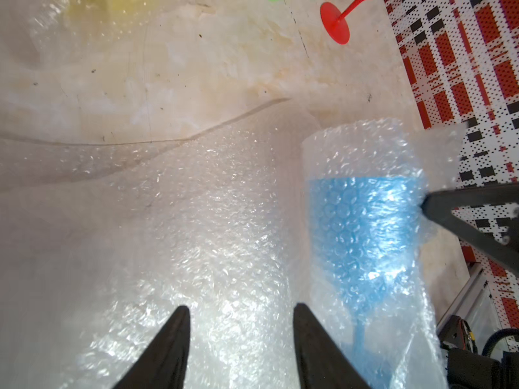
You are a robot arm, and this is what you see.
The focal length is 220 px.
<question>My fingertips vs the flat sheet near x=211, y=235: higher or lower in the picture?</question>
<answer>Lower</answer>
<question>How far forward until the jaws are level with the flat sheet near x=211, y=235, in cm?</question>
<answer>10.2 centimeters</answer>
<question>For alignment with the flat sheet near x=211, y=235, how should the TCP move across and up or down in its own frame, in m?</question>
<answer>Left: 0.027 meters / down: 0.036 meters</answer>
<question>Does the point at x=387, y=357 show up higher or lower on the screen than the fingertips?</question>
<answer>Lower</answer>
